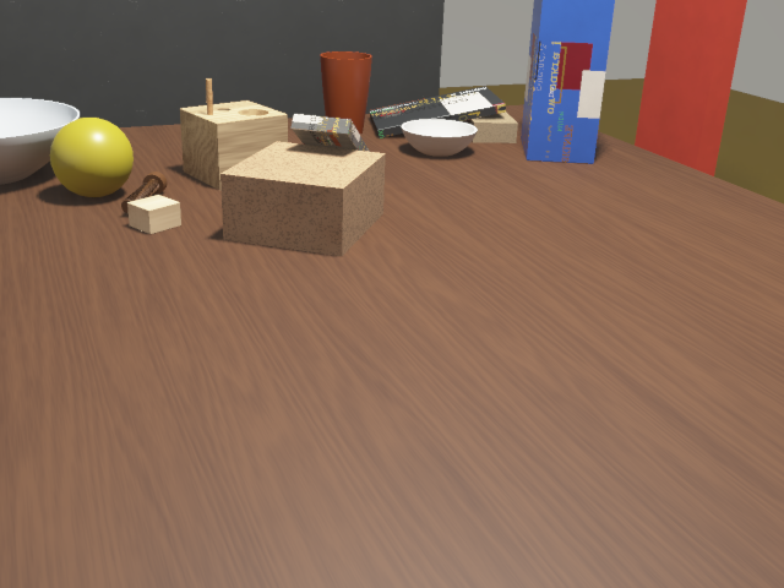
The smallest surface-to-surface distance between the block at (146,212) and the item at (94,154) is 5.2 cm.
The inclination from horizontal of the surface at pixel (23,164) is 43 deg.
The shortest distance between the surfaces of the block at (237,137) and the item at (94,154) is 6.3 cm.
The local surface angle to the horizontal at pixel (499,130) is 90 deg.
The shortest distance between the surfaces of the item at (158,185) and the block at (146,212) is 1.2 cm.
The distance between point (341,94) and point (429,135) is 12.8 cm.
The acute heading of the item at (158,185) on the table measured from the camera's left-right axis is 85 deg.
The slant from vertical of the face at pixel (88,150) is 26 deg.
